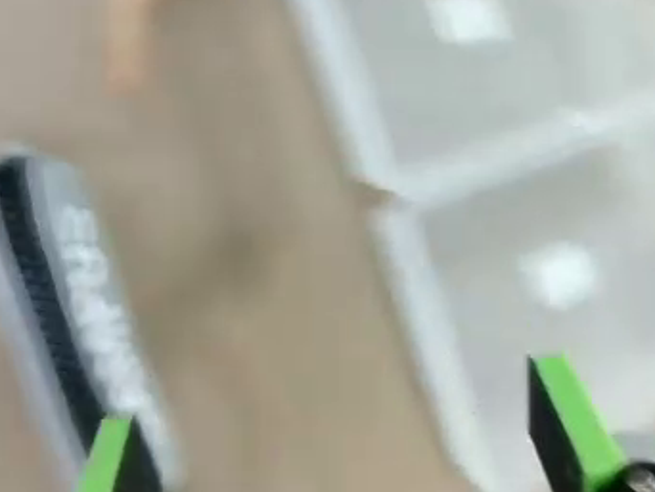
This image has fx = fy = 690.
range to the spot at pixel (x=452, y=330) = 0.497 m
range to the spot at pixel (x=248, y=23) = 0.454 m
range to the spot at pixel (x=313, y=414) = 0.470 m
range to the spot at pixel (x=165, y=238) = 0.440 m
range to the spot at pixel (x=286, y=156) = 0.464 m
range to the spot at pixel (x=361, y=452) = 0.479 m
